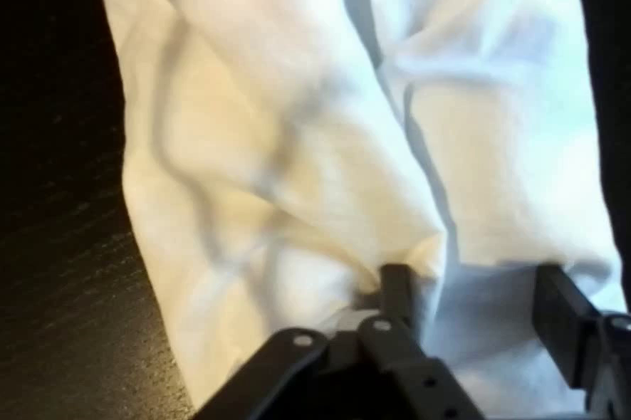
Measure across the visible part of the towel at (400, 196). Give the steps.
Actual size ≈ 15.0 cm
Edges: (124, 196), (602, 196)
Size in pixels = 602 - 124 = 478 px
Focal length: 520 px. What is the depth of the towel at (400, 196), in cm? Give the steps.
Depth = focal length × actual size / size in pixels = 520 × 15.0 / 478 = 16.3 cm
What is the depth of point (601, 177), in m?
0.189
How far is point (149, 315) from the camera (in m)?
0.204
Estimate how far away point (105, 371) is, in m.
0.205
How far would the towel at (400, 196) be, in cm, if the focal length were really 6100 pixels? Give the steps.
Depth = focal length × actual size / size in pixels = 6100 × 15.0 / 478 = 191.4 cm
